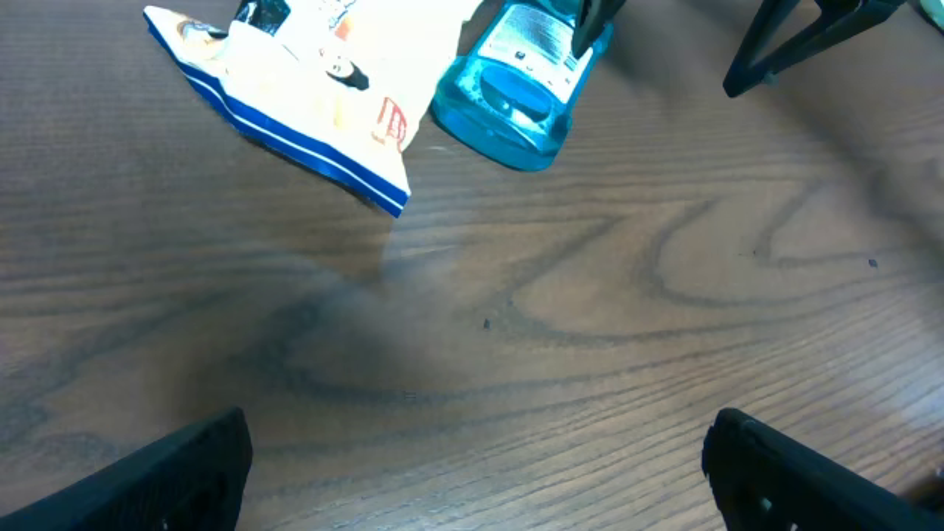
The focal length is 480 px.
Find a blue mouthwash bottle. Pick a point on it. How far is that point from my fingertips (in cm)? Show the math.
Where the fingertips would meet: pixel (471, 436), depth ~ 9.5 cm
Blue mouthwash bottle: pixel (509, 86), depth ~ 26.0 cm
Forward = object depth - fingertip depth = 26.0 - 9.5 = 16.5 cm
Right of the fingertips ~ 1.9 cm
Down from the fingertips ~ -13.2 cm
Distance = sqrt(forward**2 + right**2 + down**2) = sqrt(16.5**2 + 1.9**2 + (-13.2)**2) = 21.2 cm
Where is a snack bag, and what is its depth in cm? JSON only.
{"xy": [319, 73], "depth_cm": 20.5}
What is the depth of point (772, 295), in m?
0.304
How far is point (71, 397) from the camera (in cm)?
17.8
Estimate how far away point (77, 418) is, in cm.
17.6
